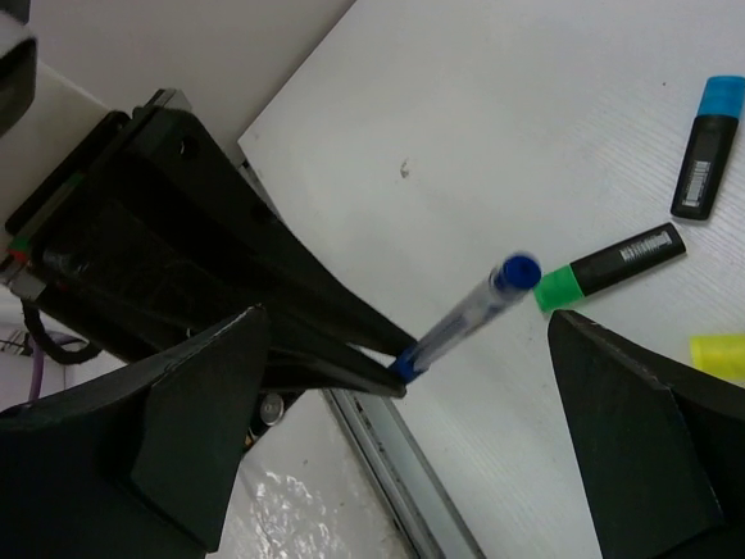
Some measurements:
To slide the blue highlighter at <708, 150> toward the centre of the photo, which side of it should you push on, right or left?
right
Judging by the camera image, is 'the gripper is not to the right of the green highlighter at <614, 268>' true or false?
true
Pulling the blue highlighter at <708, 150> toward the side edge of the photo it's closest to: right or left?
right
